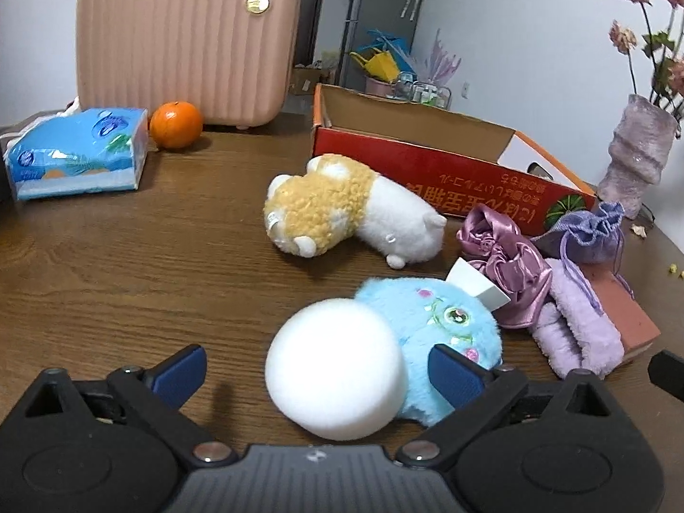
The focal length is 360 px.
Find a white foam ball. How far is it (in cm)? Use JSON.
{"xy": [334, 368], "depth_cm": 13.5}
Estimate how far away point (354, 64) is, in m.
2.611
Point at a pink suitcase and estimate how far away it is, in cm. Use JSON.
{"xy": [201, 29], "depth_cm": 35.4}
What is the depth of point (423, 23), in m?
2.266
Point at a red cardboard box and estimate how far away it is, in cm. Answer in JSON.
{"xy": [459, 163], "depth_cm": 29.9}
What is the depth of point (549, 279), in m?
0.215
